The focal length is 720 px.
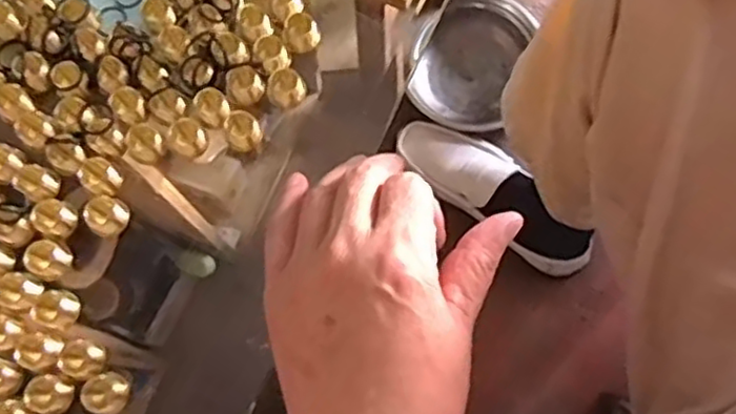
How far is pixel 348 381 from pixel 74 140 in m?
0.214

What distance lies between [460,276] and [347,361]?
0.215 ft

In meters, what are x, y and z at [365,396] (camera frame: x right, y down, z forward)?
(-0.001, 0.072, 0.274)

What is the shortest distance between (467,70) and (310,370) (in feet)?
2.322

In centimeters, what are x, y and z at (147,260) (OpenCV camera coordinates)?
(-26.3, 6.3, 85.8)

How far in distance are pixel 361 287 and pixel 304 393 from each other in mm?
50

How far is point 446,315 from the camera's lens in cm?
28.2

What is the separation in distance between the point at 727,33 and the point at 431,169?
48.3 cm

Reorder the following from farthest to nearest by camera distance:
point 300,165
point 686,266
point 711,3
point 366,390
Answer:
point 300,165 → point 686,266 → point 711,3 → point 366,390

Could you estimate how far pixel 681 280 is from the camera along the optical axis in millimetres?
491

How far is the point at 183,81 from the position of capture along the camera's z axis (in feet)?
1.308

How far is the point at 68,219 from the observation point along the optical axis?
0.385 meters

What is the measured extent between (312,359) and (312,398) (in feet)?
0.049

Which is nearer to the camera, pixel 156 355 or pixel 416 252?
pixel 416 252

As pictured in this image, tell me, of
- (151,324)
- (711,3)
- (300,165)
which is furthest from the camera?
(300,165)

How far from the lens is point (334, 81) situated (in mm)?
915

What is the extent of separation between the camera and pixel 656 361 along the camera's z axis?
541 millimetres

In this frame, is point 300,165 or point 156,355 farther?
point 300,165

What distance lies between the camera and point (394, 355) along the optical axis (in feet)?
0.895

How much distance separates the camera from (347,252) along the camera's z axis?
28.4 centimetres

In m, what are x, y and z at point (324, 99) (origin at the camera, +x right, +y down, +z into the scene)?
(-0.056, -0.137, 0.913)

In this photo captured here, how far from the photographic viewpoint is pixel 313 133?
91.9cm

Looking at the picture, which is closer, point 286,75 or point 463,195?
point 286,75
